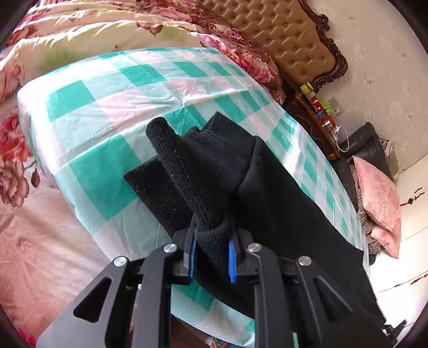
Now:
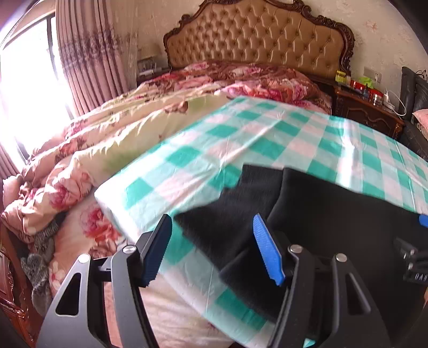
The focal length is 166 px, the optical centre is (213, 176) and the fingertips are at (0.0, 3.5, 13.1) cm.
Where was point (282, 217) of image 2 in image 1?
[255, 187]
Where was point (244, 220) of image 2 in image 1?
[217, 176]
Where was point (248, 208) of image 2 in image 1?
[221, 163]
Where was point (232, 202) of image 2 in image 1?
[202, 148]
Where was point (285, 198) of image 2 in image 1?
[256, 168]
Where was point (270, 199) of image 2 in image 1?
[243, 162]
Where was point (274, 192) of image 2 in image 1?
[245, 156]
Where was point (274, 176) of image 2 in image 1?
[246, 139]
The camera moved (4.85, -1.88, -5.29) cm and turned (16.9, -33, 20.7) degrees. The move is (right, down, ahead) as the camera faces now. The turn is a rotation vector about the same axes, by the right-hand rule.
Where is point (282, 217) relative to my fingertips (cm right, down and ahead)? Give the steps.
Same point in image 1: (255, 187)
Lens distortion: small
Without the rotation = (255, 187) rotated by (-16.9, 33, -20.7) degrees = (413, 208)
Disparity in x = 413 − 282 = 131 px
Pixels from centre = 413 − 213 = 200 px
Depth = (focal length × move right − pixels from centre × move ahead) ÷ disparity = (166 × 4.85 − 200 × (-5.29)) ÷ 131 = (805.1 − (-1058)) ÷ 131 = 1863.1 ÷ 131 = 14.2 cm
Right of the camera ≈ 6.5 cm
Down from the camera ≈ 3.8 cm
From the fingertips = (right, down, depth) − fingertips = (6.5, 3.8, 14.2) − (0.0, 3.5, 13.1) = (6.5, 0.3, 1.1) cm
Between the fingers? no
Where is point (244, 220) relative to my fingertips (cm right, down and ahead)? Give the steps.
Same point in image 1: (217, 176)
Lens distortion: small
Without the rotation = (217, 176) rotated by (-16.9, 33, -20.7) degrees = (338, 210)
Disparity in x = 338 − 244 = 94 px
Pixels from centre = 338 − 213 = 125 px
Depth = (focal length × move right − pixels from centre × move ahead) ÷ disparity = (166 × 4.85 − 125 × (-5.29)) ÷ 94 = (805.1 − (-661.25)) ÷ 94 = 1466.35 ÷ 94 = 15.6 cm
Right of the camera = (x − centre x) × depth ÷ focal length = (244 − 213) × 15.6 ÷ 166 = 2.9 cm
Down from the camera = (y − centre y) × depth ÷ focal length = (220 − 176) × 15.6 ÷ 166 = 4.1 cm
From the fingertips = (right, down, depth) − fingertips = (2.9, 4.1, 15.6) − (0.0, 3.5, 13.1) = (2.9, 0.6, 2.5) cm
Between the fingers? no
